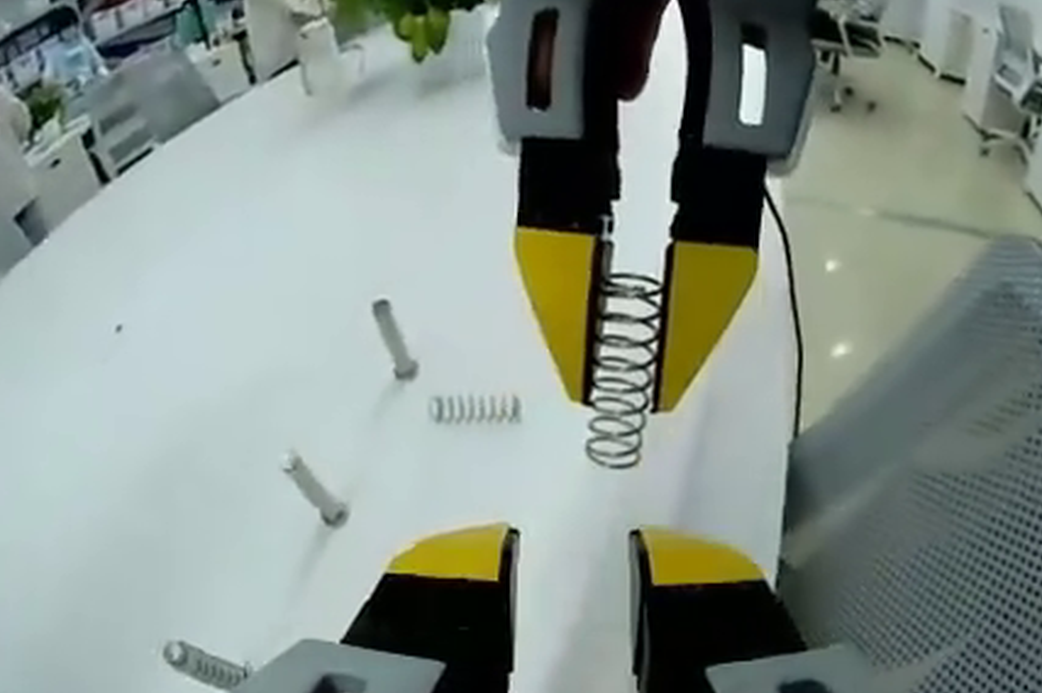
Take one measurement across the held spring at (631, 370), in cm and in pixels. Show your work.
Physical span ≈ 1.6 cm
Opposite edges: (594, 367), (655, 372)
Span in pixels = √((655 − 594)² + (372 − 367)²) = 61 px
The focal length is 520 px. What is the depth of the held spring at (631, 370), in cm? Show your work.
Distance from the camera = focal length × physical span / span in pixels = 520 × 1.6 / 61 = 13.6 cm
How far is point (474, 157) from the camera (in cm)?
56.2
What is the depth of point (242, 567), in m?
0.21
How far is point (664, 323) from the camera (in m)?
0.12
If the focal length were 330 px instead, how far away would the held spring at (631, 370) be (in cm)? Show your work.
Distance from the camera = focal length × physical span / span in pixels = 330 × 1.6 / 61 = 8.7 cm
